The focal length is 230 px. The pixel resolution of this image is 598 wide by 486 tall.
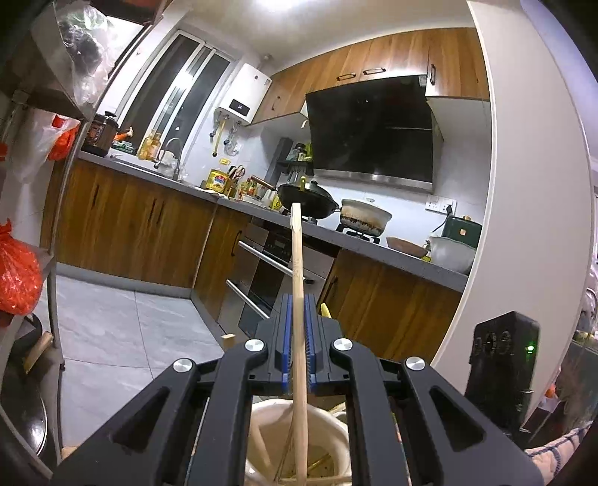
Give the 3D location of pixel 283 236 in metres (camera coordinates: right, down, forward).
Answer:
(-0.053, -0.036, 0.956)

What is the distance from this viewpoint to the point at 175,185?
49.91 inches

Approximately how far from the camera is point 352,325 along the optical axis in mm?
653

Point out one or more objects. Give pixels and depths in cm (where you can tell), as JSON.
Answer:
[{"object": "wok", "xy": [307, 196], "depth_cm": 118.2}, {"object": "white utensil holder", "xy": [262, 437]}, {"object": "long wooden stick utensil", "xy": [297, 269]}, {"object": "oven", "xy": [262, 277], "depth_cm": 100.0}]

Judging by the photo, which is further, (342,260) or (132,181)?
(132,181)

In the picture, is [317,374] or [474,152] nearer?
[317,374]

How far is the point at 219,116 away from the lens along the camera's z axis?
1.762m

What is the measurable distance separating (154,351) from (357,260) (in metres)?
0.990

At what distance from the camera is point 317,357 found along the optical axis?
3.03 inches

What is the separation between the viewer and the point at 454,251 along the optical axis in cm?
55.5

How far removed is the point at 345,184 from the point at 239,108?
1.160m

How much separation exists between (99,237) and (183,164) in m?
0.983

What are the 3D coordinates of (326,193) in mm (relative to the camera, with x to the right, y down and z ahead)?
(169, -280, 1229)

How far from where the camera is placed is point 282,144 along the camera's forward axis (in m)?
1.945

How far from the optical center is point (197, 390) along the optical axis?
0.060 m

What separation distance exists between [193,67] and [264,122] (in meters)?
0.981

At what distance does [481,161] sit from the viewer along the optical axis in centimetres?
85.6

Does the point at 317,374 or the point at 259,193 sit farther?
the point at 259,193
